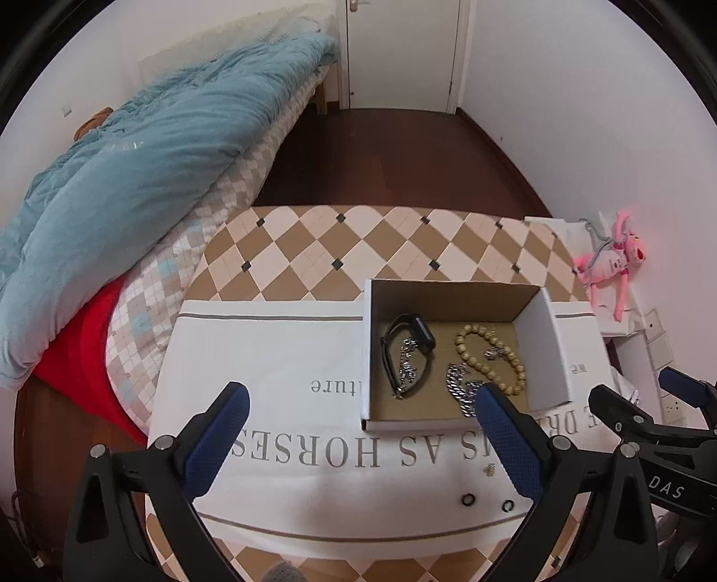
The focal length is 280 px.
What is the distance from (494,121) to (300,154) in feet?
3.97

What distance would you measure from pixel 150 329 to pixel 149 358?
0.04 m

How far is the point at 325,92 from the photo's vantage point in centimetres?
158.4

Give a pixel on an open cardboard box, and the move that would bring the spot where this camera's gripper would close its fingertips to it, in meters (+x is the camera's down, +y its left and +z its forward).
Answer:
(555, 354), offset (0.011, -0.177, 0.072)

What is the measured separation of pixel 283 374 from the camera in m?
0.26

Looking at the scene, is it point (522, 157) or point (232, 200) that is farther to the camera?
point (522, 157)

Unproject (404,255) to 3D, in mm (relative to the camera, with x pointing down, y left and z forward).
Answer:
(-62, -55, 342)

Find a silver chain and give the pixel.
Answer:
[461, 390]

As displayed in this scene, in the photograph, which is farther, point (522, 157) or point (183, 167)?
point (522, 157)

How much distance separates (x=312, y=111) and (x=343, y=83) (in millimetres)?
329

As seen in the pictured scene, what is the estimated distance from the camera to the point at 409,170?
4.081 feet

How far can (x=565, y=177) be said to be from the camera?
2.673 ft

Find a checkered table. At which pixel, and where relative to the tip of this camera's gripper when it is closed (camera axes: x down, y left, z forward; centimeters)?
(313, 242), offset (-11.7, 6.3, 22.5)

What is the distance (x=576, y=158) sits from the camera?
717 millimetres

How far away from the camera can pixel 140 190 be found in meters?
0.26

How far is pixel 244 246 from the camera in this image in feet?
1.16

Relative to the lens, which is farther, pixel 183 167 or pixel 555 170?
pixel 555 170

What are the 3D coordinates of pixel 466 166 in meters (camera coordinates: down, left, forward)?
(-0.753, -0.575, 1.295)

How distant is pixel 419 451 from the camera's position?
0.727 feet

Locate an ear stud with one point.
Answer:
(488, 469)

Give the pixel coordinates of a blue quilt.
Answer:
[134, 170]

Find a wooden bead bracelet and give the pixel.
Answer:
(488, 358)

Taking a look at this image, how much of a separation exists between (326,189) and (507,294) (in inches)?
42.56
